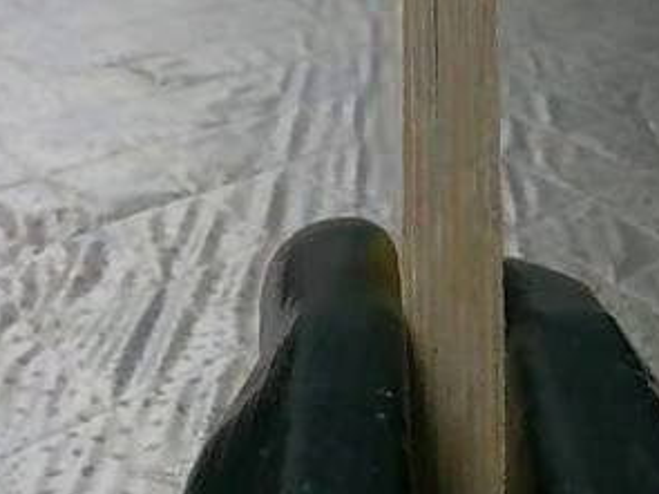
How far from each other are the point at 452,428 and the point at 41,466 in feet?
1.71

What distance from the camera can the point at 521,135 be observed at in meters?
0.94

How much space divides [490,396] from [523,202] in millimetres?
780

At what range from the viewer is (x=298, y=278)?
8.4cm

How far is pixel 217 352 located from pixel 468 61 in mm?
573

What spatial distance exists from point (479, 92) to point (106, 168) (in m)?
0.79

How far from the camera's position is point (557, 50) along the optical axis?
1136mm

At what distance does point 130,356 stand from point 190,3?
2.272 ft

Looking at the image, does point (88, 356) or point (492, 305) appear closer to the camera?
point (492, 305)

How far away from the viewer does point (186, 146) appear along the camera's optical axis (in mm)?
873

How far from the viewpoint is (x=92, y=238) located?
29.23 inches

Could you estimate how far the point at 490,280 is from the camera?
0.07 metres

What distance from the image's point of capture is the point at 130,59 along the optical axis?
1.03 metres

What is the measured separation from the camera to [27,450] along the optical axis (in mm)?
556

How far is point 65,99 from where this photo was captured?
37.06 inches

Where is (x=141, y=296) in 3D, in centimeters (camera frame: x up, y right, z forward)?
(-3.6, -13.9, 68.3)

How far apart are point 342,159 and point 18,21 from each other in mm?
497

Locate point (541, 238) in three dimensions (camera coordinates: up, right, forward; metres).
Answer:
(0.008, 0.185, 0.783)

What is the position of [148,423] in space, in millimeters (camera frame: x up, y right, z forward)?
(-111, -113, 579)
